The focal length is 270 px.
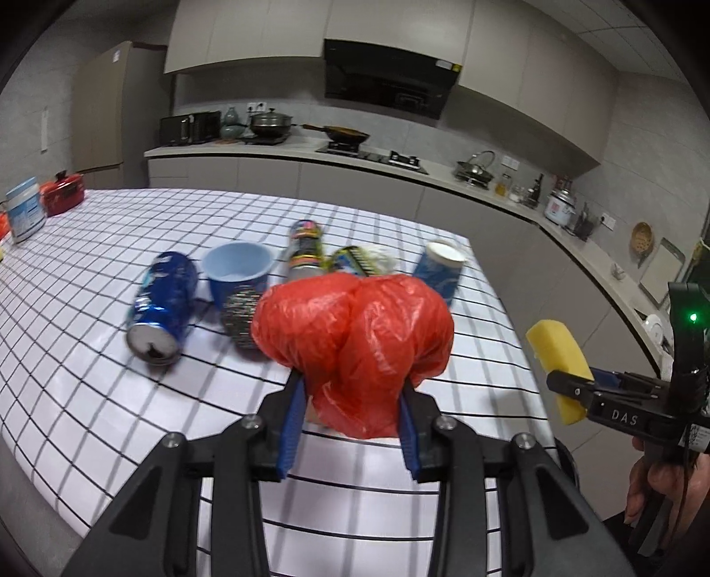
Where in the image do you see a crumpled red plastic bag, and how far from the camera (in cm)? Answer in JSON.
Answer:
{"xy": [355, 337], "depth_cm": 9.6}

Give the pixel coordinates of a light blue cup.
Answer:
(238, 275)

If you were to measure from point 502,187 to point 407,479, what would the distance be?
213.3cm

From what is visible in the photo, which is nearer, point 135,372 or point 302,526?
point 302,526

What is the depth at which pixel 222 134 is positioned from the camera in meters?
1.663

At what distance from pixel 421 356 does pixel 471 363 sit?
210 mm

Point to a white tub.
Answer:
(25, 215)

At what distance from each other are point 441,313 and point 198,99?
269.5 centimetres

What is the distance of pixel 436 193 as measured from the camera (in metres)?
1.506

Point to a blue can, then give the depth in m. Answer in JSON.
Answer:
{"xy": [162, 313], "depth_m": 0.186}

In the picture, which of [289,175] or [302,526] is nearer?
[302,526]

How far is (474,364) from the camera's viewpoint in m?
0.277

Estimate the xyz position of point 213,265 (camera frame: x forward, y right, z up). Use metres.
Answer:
(0.274, -0.148, 0.042)

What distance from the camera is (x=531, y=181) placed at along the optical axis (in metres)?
1.771

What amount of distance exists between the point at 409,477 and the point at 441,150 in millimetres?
2210

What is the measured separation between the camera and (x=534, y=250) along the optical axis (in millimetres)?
1496

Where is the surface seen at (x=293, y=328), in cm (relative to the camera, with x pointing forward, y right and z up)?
(10.1, -2.0, -0.9)

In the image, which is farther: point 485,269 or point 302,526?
point 485,269

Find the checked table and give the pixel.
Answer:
(89, 382)

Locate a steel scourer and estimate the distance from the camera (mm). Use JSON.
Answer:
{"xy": [242, 320], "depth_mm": 221}

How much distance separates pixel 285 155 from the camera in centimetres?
147.2

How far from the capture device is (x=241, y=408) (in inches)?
7.70

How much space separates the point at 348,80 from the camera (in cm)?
144.3
